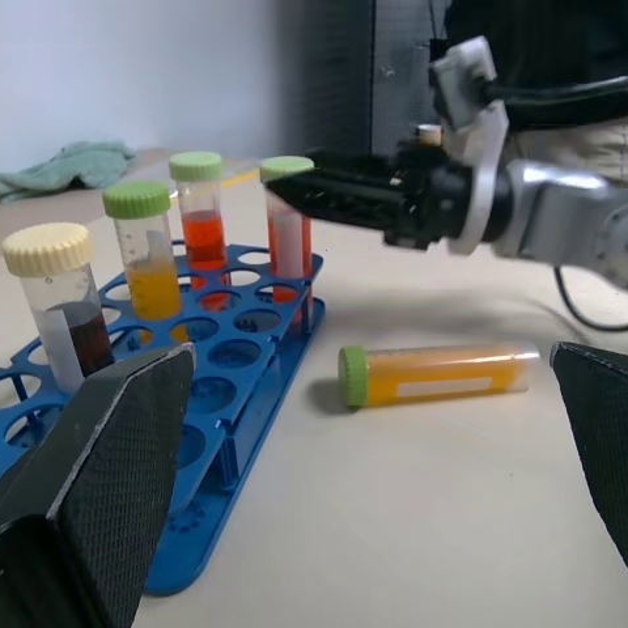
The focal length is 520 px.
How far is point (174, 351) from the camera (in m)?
0.096
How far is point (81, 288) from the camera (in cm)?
22.3
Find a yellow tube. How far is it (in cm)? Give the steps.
Position in the image: (376, 378)
Edge pixels: (340, 377), (529, 372)
Size in pixels = √((529 - 340)² + (377 - 372)²) = 189 px
Physical size ≈ 10.9 cm
Distance from the camera = focal length · physical size / size in pixels = 520 · 10.9 / 189 = 30.0 cm
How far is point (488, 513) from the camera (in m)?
0.229
